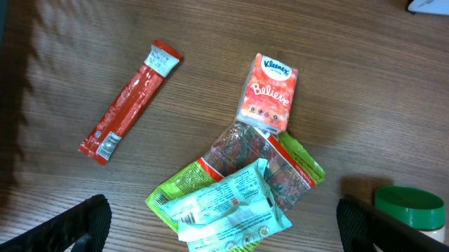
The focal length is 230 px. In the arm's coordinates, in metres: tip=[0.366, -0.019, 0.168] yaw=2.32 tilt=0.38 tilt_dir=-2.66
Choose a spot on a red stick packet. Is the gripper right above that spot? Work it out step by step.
Red stick packet: at (97, 146)
Spot straight below the gripper: (208, 141)
Gap right in the image: about -0.124 m
Gap up in the image: about -0.004 m
Image right, in the arm's axes = (cos(yaw), sin(yaw)) = (cos(2.32), sin(2.32)) = (-0.681, 0.732)
Image up, in the arm's axes = (-sin(yaw), cos(yaw)) = (-0.732, -0.681)
Move = gap right * image right + gap up * image up = -0.124 * (-0.681, 0.732) + (-0.004) * (-0.732, -0.681) = (0.087, -0.088) m
Target = tip + move = (0.366, -0.019) + (0.087, -0.088) = (0.453, -0.107) m
Length of the move = sqrt(0.087^2 + (-0.088)^2) = 0.124 m
Lined up (within 0.02 m)? 0.124 >= 0.02, so no
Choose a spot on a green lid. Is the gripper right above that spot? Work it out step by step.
Green lid: at (414, 206)
Spot straight below the gripper: (208, 141)
Gap right in the image: about 0.230 m
Gap up in the image: about -0.067 m
Image right, in the arm's axes = (cos(yaw), sin(yaw)) = (cos(2.32), sin(2.32)) = (-0.681, 0.732)
Image up, in the arm's axes = (-sin(yaw), cos(yaw)) = (-0.732, -0.681)
Move = gap right * image right + gap up * image up = 0.230 * (-0.681, 0.732) + (-0.067) * (-0.732, -0.681) = (-0.108, 0.214) m
Target = tip + move = (0.366, -0.019) + (-0.108, 0.214) = (0.258, 0.195) m
Length of the move = sqrt((-0.108)^2 + 0.214^2) = 0.240 m
Lined up (within 0.02 m)? 0.240 >= 0.02, so no
